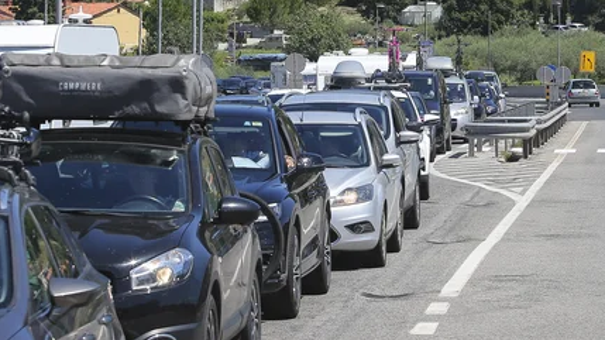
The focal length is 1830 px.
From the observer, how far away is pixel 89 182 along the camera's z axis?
11.0 m

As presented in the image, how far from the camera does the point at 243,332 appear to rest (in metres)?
11.1

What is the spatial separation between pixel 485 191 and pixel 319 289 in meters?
13.8

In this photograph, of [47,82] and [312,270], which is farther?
[312,270]

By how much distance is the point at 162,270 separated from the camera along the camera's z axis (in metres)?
9.74

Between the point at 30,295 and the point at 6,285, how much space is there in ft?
0.37

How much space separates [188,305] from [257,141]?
5.45 m

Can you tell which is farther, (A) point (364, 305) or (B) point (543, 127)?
(B) point (543, 127)

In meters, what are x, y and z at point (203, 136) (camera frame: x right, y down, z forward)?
(-0.64, -0.22, 11.90)

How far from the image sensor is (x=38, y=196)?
8.09m

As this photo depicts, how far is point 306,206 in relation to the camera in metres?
14.4

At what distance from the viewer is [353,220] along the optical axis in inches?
676

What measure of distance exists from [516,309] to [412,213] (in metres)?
7.71

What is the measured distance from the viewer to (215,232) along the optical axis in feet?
34.5

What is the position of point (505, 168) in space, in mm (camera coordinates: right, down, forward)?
(3914, -28, 35337)

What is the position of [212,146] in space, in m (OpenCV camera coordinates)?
(-0.58, -0.15, 11.77)

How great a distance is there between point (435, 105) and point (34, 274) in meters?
33.2

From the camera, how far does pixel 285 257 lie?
13444 millimetres

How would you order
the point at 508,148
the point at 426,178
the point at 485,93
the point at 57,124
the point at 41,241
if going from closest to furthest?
the point at 41,241 → the point at 57,124 → the point at 426,178 → the point at 508,148 → the point at 485,93

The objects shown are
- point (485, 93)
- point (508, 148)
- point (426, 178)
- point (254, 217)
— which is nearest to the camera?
point (254, 217)

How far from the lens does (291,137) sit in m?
15.5

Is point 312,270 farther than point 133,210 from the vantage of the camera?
Yes

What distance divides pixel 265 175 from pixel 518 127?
79.0 feet
